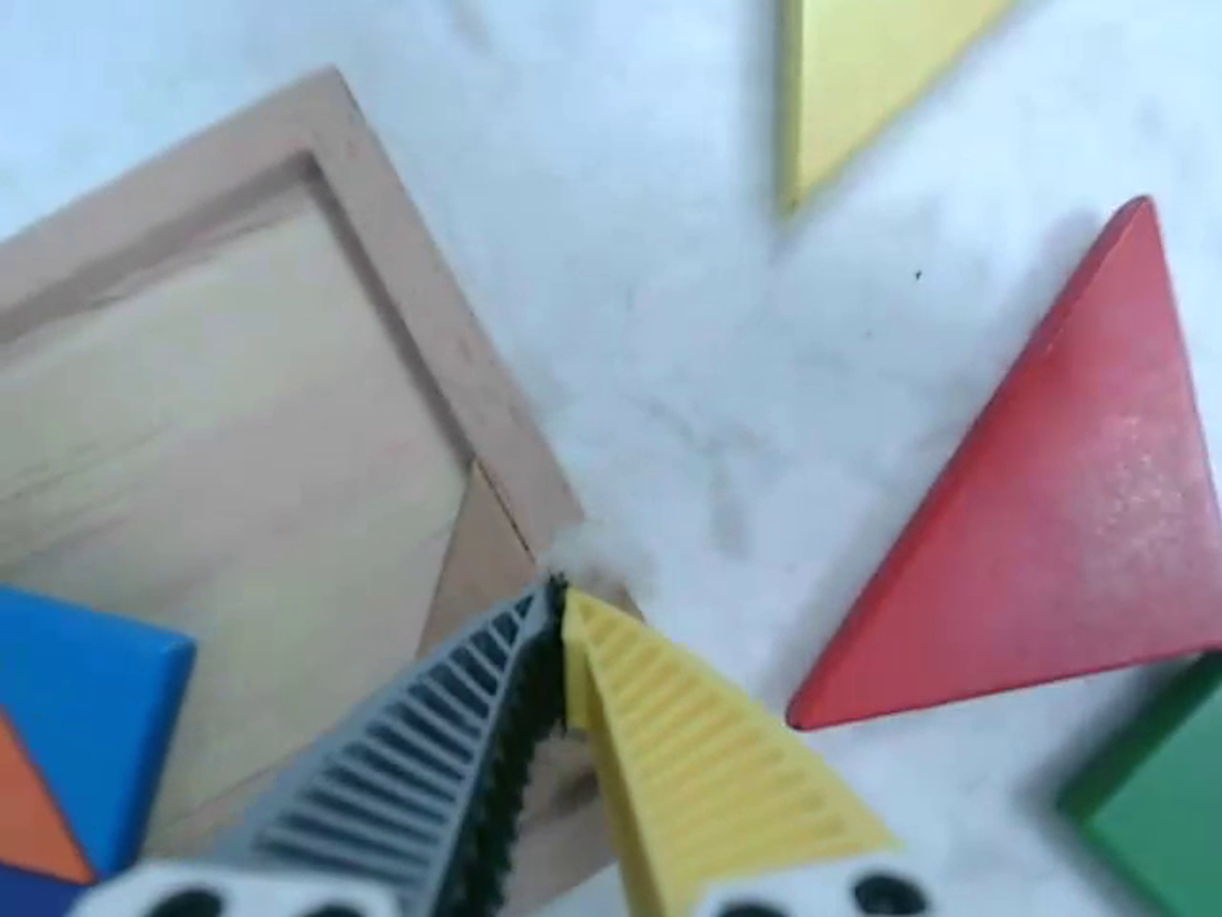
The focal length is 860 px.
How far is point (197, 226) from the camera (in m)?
0.14
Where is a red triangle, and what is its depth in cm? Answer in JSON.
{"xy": [1058, 554], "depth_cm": 13.3}
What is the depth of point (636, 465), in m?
0.14
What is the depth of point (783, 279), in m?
0.14
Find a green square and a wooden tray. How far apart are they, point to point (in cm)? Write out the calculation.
Green square: at (1142, 803), depth ≈ 12.6 cm
Wooden tray: at (273, 453), depth ≈ 13.7 cm
Gap across the image ≈ 14.1 cm
Depth gap = 13.7 - 12.6 = 1.1 cm
Distance = sqrt(gap across the image^2 + depth gap^2) = sqrt(14.1^2 + 1.1^2) = 14.1 cm
